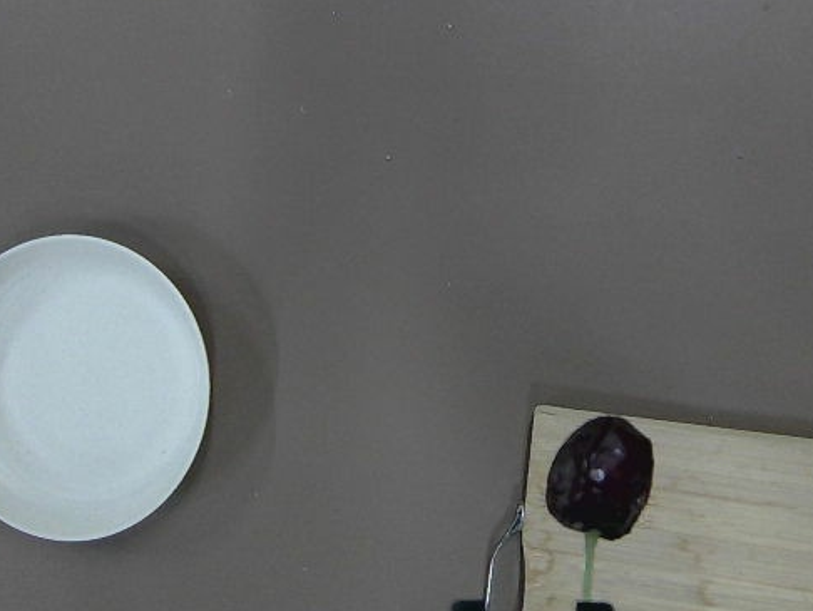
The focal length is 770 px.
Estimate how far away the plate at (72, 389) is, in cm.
50.8
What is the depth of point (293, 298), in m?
0.52
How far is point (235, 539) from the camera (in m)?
0.52
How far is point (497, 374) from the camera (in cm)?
49.9
